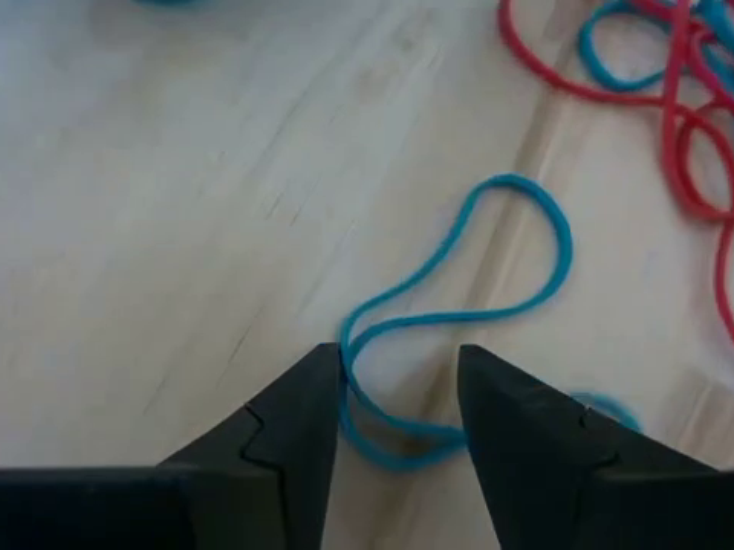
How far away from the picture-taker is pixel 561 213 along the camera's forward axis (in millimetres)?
115

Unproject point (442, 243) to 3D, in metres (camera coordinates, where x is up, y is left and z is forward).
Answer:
(0.007, -0.016, 0.108)

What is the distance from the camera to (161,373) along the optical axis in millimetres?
93

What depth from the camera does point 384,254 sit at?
0.11 m

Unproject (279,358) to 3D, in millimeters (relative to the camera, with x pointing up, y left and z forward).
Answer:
(-17, 18, 98)

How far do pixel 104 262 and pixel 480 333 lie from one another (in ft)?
0.26

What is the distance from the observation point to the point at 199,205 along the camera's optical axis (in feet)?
0.32

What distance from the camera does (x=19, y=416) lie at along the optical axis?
87mm

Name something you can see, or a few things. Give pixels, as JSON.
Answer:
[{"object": "blue rubber band", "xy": [465, 312]}]

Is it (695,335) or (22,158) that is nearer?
(22,158)

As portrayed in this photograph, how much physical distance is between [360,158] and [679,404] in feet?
0.30

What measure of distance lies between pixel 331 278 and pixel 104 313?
1.74 inches

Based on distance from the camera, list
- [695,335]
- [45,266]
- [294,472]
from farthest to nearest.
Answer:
[695,335] > [45,266] > [294,472]

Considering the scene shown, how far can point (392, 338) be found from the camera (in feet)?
0.34

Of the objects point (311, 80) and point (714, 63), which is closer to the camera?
point (311, 80)

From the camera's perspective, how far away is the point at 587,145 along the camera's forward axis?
0.12 m

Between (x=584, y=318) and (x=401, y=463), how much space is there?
0.05 metres

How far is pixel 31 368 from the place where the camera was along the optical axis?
0.291 ft
